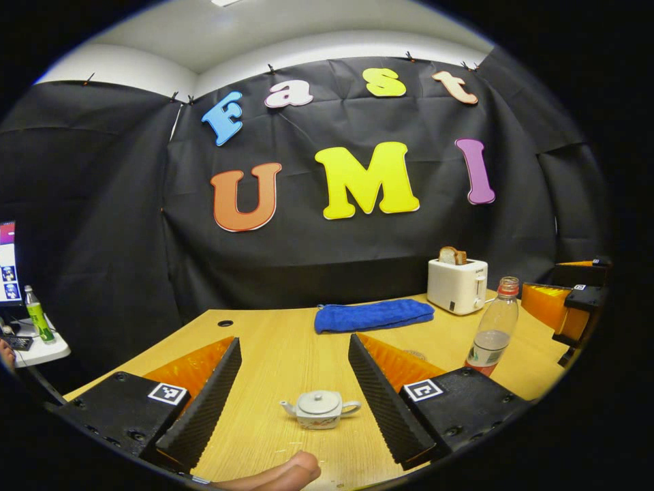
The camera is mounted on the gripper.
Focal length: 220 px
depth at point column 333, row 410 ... 19 centimeters
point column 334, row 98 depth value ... 78 centimeters
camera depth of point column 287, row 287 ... 76 centimeters
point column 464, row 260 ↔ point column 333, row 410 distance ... 57 centimeters
